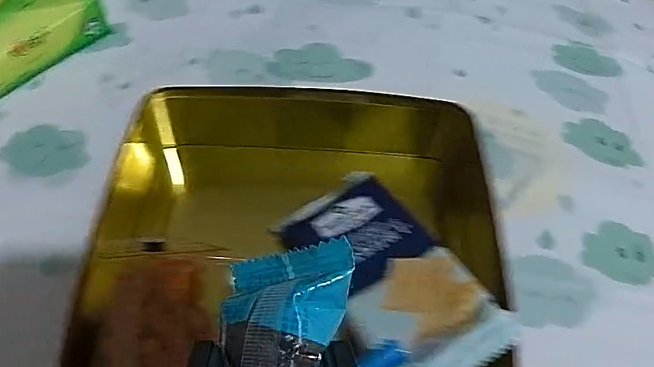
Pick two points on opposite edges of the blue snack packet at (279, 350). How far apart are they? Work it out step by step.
True size: about 2.4 cm
Edges: (221, 343), (320, 355)
Size in the image = sqrt((320 - 221)^2 + (355 - 343)^2) = 100 px
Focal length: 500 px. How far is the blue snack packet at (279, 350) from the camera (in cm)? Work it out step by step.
Depth = focal length * true size / size in the image = 500 * 2.4 / 100 = 12.0 cm
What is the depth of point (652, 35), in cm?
37.1
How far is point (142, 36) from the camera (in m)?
0.358
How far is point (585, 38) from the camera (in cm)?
35.8
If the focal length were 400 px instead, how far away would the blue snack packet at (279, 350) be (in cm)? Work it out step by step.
Depth = focal length * true size / size in the image = 400 * 2.4 / 100 = 9.6 cm
